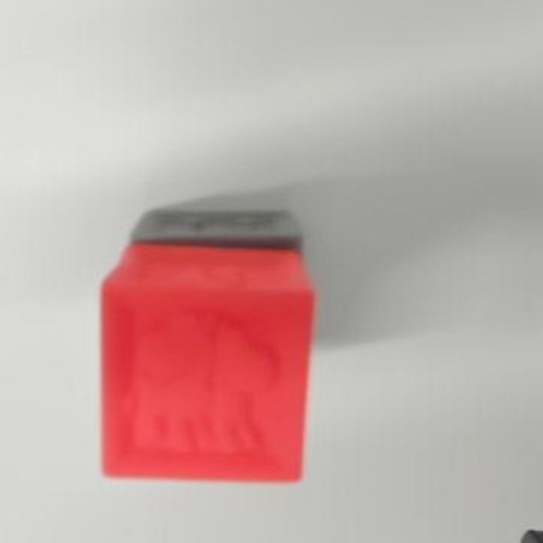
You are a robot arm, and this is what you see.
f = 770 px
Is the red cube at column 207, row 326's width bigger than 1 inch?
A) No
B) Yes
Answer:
B
